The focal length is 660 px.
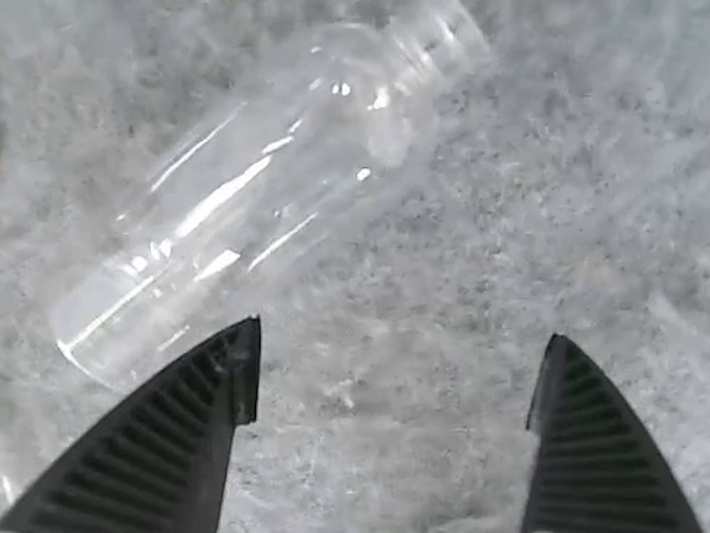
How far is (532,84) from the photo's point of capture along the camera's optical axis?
0.161 metres

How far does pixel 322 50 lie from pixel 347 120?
1.8 cm

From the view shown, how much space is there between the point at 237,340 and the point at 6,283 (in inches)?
4.10

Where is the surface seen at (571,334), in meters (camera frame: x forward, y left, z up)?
(0.188, -0.060, -0.019)

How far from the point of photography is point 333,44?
0.158 meters

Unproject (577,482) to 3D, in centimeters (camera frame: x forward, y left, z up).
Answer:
(9.4, -3.1, -3.0)

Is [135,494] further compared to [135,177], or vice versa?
[135,177]

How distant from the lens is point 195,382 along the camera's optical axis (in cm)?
11.0

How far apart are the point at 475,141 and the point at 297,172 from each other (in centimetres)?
4.6

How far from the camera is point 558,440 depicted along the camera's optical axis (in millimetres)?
103

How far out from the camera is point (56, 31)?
0.159 meters

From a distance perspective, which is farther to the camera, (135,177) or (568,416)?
(135,177)

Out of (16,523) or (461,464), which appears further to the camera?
(461,464)

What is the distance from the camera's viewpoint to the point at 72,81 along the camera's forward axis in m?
0.163

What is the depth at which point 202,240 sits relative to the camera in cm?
18.0

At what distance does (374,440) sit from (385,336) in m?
0.037

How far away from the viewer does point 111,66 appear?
162mm

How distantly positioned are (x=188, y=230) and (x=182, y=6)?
0.058m

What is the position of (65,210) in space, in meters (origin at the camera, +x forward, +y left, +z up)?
(0.178, 0.080, 0.015)

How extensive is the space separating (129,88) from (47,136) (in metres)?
0.027

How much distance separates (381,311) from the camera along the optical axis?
187 millimetres
